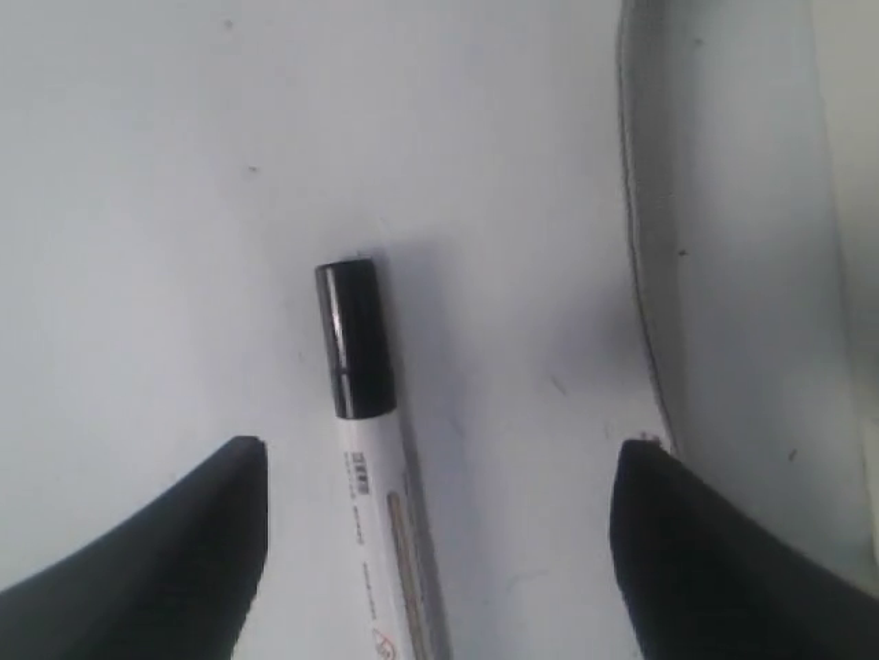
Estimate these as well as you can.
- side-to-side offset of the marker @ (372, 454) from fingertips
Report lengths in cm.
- Relative to the jaws, the side-to-side position of the marker @ (372, 454) is 1.6cm left.
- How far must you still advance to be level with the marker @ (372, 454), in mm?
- The axial distance from the jaws to the marker @ (372, 454) is 33mm.
